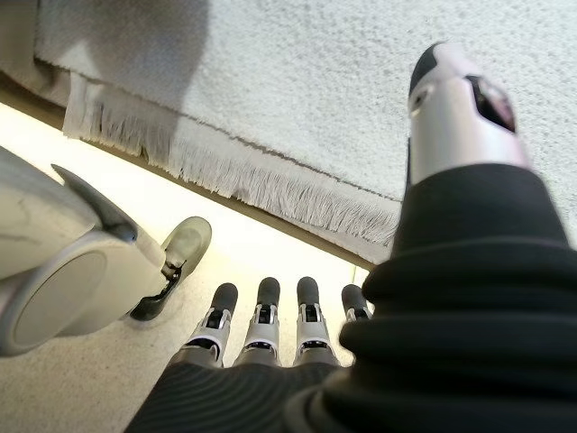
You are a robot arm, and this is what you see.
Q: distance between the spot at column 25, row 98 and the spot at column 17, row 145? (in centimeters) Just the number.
16.8
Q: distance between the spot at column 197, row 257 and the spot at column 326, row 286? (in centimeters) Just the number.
24.7
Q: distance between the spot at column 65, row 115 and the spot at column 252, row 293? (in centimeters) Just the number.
37.1
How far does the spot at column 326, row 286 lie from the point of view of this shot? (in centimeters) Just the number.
53.4
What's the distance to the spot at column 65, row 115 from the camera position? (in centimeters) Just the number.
32.6
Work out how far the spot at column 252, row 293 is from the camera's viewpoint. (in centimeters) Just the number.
50.5
